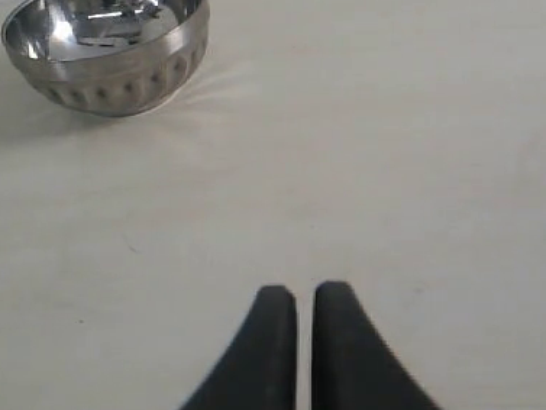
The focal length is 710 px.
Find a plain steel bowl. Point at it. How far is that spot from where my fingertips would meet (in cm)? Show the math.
Where the fingertips would meet: at (303, 336), depth ≈ 12.0 cm
Plain steel bowl: at (103, 65), depth ≈ 42.4 cm
Ahead = object depth − fingertip depth = 42.4 − 12.0 = 30.4 cm
Right of the fingertips ≈ -12.0 cm
Down from the fingertips ≈ -8.0 cm
Distance = √(ahead² + right² + down²) = √(30.4² + (-12.0)² + (-8.0)²) = 33.6 cm
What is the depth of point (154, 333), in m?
0.338
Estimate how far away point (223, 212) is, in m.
0.403
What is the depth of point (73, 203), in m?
0.425
